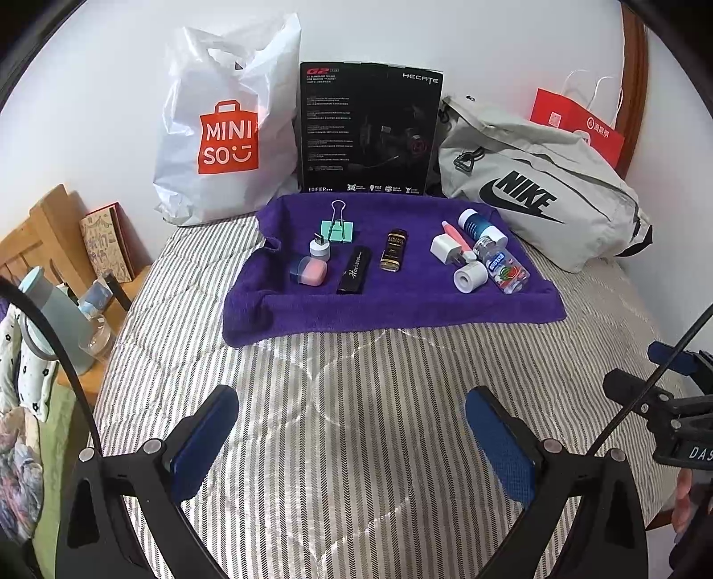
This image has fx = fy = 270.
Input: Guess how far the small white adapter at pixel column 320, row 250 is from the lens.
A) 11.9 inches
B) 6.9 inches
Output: A) 11.9 inches
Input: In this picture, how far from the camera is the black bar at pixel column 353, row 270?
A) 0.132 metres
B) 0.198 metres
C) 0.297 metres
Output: C) 0.297 metres
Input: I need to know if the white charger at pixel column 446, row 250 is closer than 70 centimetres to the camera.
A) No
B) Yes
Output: B) Yes
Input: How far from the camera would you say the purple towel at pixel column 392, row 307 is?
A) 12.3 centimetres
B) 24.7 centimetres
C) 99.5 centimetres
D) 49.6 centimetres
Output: B) 24.7 centimetres
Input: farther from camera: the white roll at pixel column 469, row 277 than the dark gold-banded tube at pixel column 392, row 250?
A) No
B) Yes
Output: A) No
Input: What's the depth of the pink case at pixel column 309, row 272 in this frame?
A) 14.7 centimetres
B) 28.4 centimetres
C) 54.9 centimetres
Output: B) 28.4 centimetres
